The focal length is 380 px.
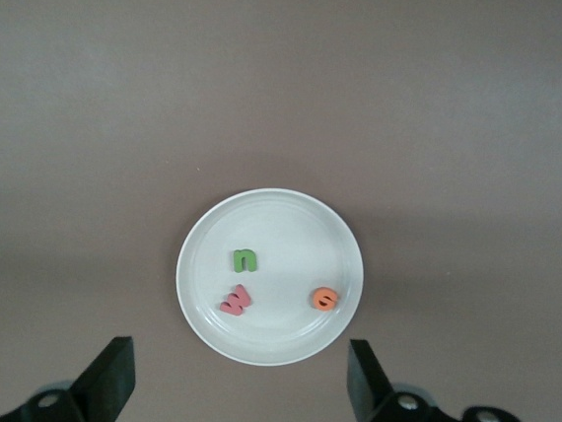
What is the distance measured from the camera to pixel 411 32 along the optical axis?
0.39 meters

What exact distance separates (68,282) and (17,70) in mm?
228

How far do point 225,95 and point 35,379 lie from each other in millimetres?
393

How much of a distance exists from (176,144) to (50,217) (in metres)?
0.16

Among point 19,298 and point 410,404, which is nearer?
point 410,404

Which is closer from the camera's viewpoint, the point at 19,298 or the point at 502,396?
the point at 19,298

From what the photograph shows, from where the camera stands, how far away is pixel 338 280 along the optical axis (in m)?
0.43

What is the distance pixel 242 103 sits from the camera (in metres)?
0.40

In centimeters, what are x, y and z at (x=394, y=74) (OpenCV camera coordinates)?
(11.9, -14.3, 40.0)

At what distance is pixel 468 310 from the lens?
1.491 feet

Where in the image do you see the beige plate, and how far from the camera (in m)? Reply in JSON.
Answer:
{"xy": [269, 208], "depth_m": 0.406}

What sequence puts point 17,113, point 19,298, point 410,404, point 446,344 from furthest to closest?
point 446,344
point 19,298
point 17,113
point 410,404

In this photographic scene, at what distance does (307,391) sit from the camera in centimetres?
46.0

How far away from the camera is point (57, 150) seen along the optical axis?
390 mm

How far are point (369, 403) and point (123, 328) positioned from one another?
15.02 inches

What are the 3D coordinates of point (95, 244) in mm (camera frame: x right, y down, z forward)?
(-204, 36, 411)

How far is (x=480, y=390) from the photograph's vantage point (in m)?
0.47

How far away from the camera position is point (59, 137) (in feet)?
1.27
